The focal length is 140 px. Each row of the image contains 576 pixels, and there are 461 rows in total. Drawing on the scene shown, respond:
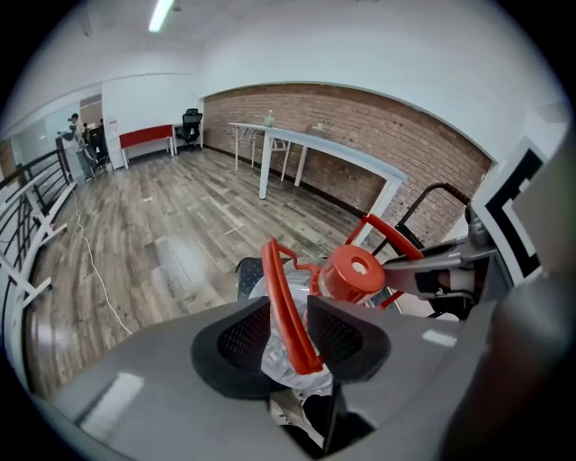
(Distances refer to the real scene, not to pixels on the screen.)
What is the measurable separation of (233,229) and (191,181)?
1201mm

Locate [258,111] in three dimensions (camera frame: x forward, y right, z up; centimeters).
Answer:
(180.2, -47.7, 199.0)

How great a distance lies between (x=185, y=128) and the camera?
2294 millimetres

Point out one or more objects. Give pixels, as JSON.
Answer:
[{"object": "red handle", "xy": [285, 305]}, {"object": "cap", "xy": [353, 274]}]

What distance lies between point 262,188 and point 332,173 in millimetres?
920

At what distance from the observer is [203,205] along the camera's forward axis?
123.2 centimetres

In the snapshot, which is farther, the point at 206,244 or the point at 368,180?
the point at 368,180

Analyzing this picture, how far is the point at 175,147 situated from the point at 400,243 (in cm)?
417.9

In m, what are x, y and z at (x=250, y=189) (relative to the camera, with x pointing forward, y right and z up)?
(1.642, -0.465, 0.516)

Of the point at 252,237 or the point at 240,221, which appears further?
the point at 240,221

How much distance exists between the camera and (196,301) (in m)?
0.61

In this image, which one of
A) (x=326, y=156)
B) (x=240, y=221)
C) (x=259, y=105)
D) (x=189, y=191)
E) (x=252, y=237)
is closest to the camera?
(x=252, y=237)

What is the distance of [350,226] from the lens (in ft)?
4.79

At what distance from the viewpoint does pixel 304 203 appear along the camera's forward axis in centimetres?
164.5

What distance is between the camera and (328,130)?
1.39m

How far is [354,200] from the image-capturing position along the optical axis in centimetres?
160.4

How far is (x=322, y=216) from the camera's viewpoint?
58.77 inches

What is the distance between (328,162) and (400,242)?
68.80 inches
